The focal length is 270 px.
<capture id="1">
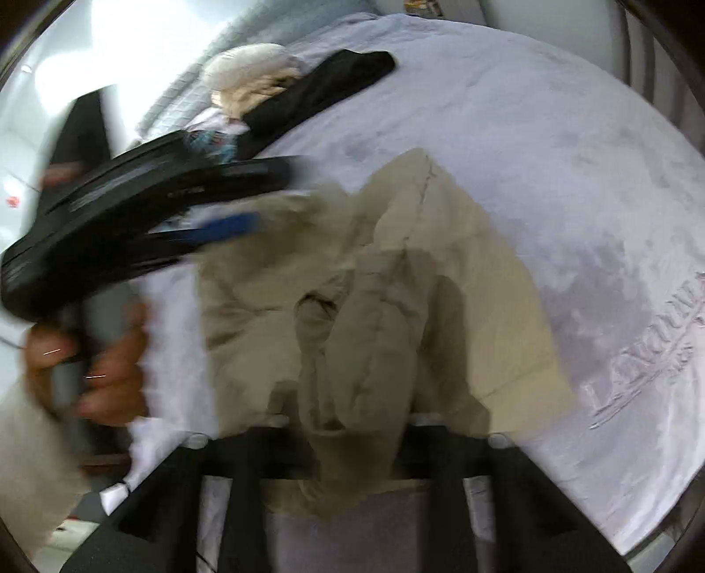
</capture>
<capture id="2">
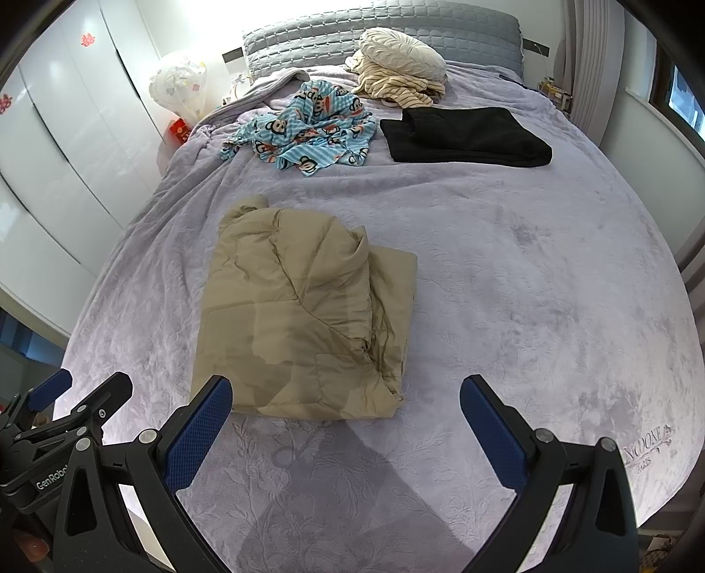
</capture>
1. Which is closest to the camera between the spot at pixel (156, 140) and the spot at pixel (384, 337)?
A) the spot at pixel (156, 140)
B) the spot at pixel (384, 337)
B) the spot at pixel (384, 337)
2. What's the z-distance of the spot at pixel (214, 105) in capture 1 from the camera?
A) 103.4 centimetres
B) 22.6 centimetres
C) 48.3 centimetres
A) 103.4 centimetres
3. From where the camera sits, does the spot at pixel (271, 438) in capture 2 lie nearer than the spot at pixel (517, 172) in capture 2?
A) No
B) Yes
B) Yes
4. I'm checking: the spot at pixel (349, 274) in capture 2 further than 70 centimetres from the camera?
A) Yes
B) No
B) No
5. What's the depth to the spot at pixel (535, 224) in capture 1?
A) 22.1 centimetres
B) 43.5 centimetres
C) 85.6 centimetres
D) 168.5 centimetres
A) 22.1 centimetres
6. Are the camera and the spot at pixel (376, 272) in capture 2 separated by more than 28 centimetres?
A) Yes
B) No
A) Yes
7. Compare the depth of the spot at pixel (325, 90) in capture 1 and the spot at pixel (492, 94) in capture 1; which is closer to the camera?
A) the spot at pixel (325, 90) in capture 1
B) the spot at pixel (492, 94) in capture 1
B) the spot at pixel (492, 94) in capture 1
